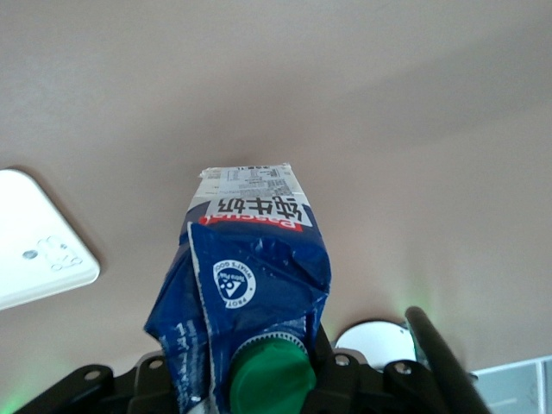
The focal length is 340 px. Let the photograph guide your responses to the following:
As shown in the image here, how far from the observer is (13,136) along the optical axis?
0.454 m

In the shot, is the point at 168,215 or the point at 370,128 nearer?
the point at 370,128

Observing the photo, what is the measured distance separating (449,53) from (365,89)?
0.105 metres

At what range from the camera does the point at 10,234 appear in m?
0.531

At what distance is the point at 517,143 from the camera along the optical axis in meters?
0.452

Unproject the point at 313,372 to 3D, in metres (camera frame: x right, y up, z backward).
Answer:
(0.012, -0.056, -0.114)

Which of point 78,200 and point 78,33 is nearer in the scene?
point 78,33

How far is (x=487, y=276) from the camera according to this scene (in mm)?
572

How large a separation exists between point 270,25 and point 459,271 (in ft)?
1.597

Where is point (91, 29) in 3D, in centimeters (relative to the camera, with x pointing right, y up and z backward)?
(-21.9, 21.0, -38.8)

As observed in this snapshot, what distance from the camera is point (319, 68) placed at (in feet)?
1.336

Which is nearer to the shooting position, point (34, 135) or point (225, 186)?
point (225, 186)

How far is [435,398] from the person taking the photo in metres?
0.093

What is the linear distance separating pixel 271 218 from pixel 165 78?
0.338 metres

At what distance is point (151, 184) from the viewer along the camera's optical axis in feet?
1.604

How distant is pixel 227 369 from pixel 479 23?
45.4 cm

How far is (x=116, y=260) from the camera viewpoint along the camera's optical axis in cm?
56.1
